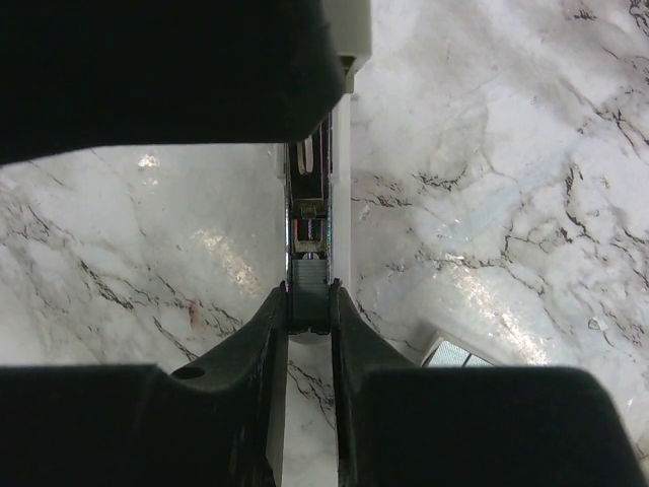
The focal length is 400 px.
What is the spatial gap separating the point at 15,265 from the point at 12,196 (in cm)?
3.0

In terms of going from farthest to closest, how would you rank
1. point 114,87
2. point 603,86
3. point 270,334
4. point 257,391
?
1. point 603,86
2. point 270,334
3. point 257,391
4. point 114,87

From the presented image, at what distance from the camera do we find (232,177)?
16.4 centimetres

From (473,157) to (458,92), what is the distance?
26 millimetres

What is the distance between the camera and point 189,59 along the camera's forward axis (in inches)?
1.50

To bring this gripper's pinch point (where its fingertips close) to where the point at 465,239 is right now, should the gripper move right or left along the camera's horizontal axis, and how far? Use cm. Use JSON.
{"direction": "right", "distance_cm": 6.1}

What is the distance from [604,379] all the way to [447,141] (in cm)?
11.3

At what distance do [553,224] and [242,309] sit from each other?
0.129m

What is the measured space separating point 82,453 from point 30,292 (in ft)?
0.592

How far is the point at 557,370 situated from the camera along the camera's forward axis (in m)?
0.034

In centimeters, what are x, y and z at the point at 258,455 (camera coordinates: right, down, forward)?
(-1.3, 3.8, 7.3)

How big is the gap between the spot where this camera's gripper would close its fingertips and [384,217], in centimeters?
4.4

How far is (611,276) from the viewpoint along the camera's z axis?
0.508ft

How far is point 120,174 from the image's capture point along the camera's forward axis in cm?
16.7

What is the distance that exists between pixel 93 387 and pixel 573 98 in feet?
0.593

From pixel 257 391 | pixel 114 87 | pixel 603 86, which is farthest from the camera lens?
pixel 603 86

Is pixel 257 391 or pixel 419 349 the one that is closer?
pixel 257 391

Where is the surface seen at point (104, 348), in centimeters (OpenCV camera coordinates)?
(-9.6, 4.4, 17.1)

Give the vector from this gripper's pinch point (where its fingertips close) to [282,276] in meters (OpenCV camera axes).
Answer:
(-0.012, -0.007, 0.015)

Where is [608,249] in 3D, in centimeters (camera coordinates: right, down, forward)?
(11.1, 0.1, 15.4)

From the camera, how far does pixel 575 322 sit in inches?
6.15

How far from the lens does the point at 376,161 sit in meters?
0.160

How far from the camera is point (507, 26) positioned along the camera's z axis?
6.08 inches

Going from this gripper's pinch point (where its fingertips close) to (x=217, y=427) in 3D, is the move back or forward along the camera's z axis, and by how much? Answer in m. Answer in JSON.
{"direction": "back", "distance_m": 0.099}

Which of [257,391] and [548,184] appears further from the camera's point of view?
[548,184]

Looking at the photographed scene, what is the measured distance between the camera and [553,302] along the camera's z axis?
15.7 cm
